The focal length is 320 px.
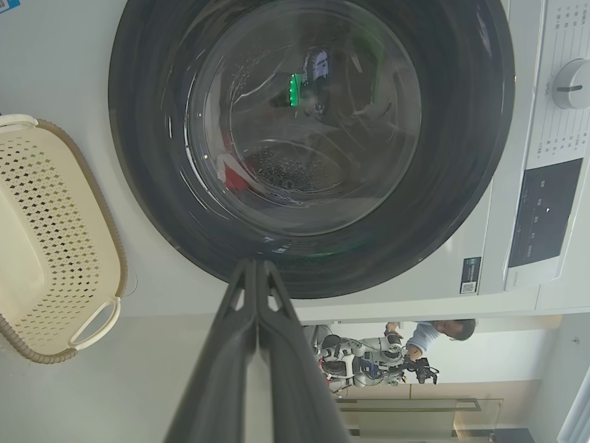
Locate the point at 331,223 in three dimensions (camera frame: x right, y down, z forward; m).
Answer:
(0.054, 0.004, 0.488)

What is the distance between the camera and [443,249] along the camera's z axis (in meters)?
0.49

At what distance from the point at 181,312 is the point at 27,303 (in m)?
0.25

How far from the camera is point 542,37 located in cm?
37.6

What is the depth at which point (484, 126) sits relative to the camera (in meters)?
0.36

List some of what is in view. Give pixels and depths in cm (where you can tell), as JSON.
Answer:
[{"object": "door", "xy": [460, 147], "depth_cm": 38.7}, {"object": "person", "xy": [437, 329]}]

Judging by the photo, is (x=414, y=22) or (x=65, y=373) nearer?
(x=414, y=22)

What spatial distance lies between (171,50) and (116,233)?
0.909ft

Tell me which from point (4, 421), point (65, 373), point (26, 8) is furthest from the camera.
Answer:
point (65, 373)

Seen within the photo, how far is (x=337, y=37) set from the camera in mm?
404

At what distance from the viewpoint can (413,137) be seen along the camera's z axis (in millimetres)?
428

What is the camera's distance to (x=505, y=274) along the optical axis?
0.52 metres

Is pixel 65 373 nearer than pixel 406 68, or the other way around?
pixel 406 68

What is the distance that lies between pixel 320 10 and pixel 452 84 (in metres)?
0.17

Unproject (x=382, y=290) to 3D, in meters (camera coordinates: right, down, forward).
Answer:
(0.137, 0.110, 0.525)

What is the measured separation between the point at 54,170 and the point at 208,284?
0.945 feet

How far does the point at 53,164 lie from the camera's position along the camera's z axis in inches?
16.38

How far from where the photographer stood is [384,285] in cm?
52.0
